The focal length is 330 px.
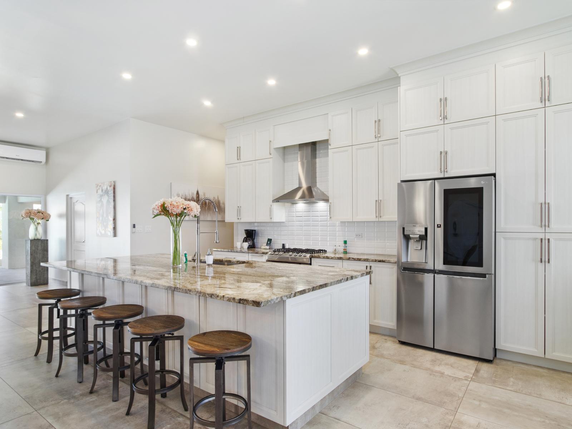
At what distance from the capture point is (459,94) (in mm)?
3338

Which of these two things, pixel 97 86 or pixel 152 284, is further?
pixel 97 86

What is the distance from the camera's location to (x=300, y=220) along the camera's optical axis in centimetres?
526

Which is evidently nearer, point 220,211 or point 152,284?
point 152,284

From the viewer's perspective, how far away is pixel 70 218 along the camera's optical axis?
696 cm

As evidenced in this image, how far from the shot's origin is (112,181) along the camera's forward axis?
567 centimetres

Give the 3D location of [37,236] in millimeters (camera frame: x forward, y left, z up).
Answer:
(6926, 5152, -456)

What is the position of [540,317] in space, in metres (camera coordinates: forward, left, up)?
(2.92, -2.23, -0.90)

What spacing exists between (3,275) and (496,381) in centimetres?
921

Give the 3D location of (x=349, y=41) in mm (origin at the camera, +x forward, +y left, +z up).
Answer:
(3193, -607, 1657)

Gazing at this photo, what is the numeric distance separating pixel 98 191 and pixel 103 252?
3.57 feet

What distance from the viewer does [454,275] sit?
320 centimetres

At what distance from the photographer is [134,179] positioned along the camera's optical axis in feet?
17.8

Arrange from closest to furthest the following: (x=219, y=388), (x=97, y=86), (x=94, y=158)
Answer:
1. (x=219, y=388)
2. (x=97, y=86)
3. (x=94, y=158)

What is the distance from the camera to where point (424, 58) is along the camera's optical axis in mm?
3488

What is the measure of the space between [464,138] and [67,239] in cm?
745

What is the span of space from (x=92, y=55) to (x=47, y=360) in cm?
301

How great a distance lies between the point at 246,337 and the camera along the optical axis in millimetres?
1955

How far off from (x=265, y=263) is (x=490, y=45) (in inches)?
118

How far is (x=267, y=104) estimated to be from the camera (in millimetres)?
4922

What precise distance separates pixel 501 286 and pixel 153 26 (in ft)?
12.8

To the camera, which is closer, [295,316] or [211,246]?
[295,316]

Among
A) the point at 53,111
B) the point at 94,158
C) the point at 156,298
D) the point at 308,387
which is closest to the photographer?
the point at 308,387
